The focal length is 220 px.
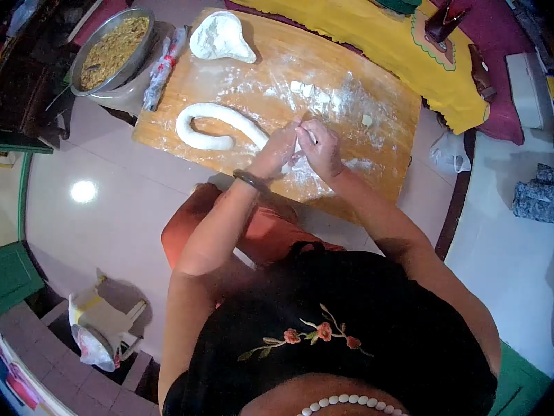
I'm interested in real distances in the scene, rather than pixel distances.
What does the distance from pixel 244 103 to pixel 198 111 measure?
4.11 inches

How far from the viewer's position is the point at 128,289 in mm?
844

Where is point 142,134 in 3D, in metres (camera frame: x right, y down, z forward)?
(-0.325, -0.177, 0.422)

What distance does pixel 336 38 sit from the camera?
68.4cm

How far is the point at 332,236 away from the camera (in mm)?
907

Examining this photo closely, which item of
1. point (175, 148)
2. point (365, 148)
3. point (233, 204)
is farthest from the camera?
point (365, 148)

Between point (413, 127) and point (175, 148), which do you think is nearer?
point (175, 148)

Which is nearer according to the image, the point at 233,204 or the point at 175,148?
the point at 233,204

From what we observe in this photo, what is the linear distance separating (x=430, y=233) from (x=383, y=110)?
1251 mm

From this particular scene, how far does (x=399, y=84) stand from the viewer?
470 mm

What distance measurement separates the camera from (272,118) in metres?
0.452

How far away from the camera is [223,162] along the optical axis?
0.460 m

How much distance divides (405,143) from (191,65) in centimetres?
59.7

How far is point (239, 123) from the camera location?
0.427 m

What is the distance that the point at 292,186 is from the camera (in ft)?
1.563

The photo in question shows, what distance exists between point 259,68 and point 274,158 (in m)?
0.266

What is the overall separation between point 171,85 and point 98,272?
107.0 cm

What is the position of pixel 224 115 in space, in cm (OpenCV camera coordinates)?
(-11.2, -19.7, 41.9)

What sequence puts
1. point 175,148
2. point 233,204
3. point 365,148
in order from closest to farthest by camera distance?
1. point 233,204
2. point 175,148
3. point 365,148

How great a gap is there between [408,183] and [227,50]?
3.724 feet

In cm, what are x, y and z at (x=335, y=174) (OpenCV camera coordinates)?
(10.6, -6.1, 37.6)

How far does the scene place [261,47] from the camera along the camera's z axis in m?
0.423

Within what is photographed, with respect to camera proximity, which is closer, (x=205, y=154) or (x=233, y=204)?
(x=233, y=204)
